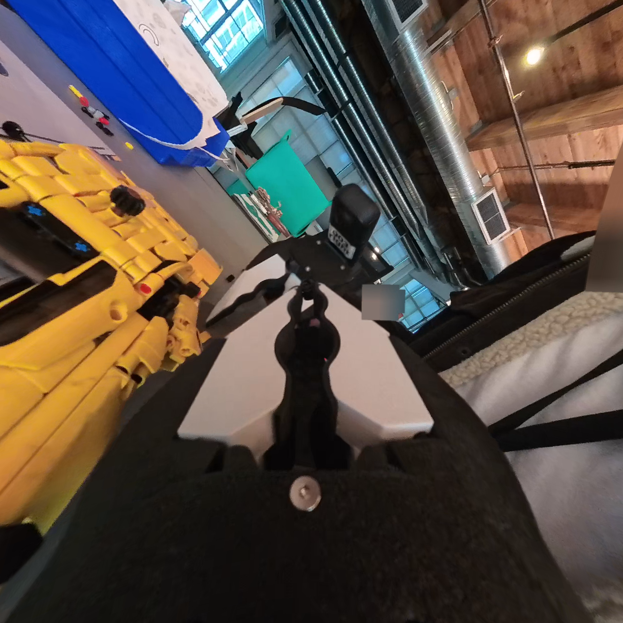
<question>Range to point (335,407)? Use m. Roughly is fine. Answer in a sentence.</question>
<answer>Relative to the camera, point (335,407) sits at a depth of 0.07 metres.</answer>
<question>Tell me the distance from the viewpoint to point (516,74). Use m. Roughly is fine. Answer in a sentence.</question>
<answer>In camera coordinates, point (516,74) has a depth of 2.77 metres.</answer>
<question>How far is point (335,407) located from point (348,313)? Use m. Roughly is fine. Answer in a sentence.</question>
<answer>The 3D distance between point (335,407) and point (348,313) comes to 0.05 metres.</answer>
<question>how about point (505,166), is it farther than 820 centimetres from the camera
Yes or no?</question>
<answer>No.</answer>
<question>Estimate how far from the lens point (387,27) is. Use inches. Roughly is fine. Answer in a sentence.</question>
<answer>The distance from the camera to point (387,27) is 105 inches.</answer>
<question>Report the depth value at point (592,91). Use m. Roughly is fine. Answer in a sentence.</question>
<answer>Looking through the camera, point (592,91) is about 2.28 metres away.</answer>
